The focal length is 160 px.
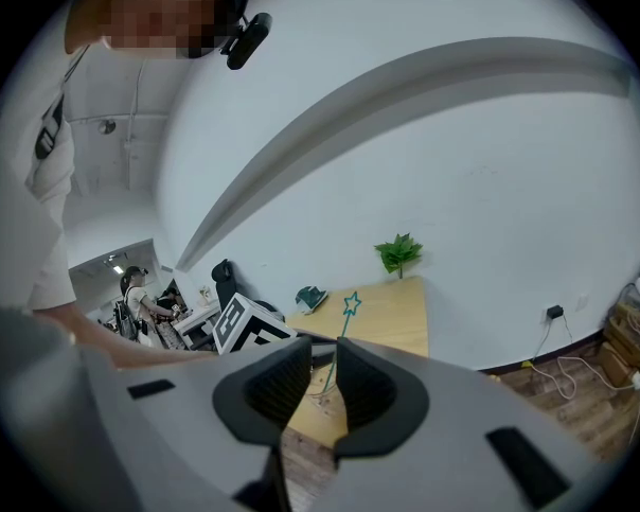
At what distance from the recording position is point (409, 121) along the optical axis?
17.98 inches

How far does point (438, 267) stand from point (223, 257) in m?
1.655

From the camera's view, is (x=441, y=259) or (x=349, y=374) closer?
(x=349, y=374)

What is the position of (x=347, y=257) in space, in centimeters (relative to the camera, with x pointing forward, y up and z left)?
(76.3, -0.5, -13.0)

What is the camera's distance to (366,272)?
0.736 meters

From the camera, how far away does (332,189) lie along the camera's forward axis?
2.295ft

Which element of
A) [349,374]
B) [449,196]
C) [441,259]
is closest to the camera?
[349,374]

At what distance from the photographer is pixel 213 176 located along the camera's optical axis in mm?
870

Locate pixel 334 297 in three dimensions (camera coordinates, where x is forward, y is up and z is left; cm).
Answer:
(77.9, -20.6, -7.1)

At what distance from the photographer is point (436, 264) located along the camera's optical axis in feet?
1.856

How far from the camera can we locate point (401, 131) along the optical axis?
0.487m

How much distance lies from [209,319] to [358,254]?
73.86 inches

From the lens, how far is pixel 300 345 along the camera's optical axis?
9.6cm

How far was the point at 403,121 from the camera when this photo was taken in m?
0.468

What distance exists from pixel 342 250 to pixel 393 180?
0.383 metres

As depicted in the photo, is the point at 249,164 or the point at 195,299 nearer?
the point at 249,164

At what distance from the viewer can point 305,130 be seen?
1.987 feet

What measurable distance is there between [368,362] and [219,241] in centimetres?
161.5

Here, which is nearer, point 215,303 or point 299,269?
point 299,269

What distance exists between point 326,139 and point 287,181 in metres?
0.296

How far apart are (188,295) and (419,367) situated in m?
3.462

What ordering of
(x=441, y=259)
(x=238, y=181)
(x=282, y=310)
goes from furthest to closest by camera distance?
(x=282, y=310) → (x=238, y=181) → (x=441, y=259)

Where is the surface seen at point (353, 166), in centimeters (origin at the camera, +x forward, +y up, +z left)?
(62.3, 37.9, -14.0)
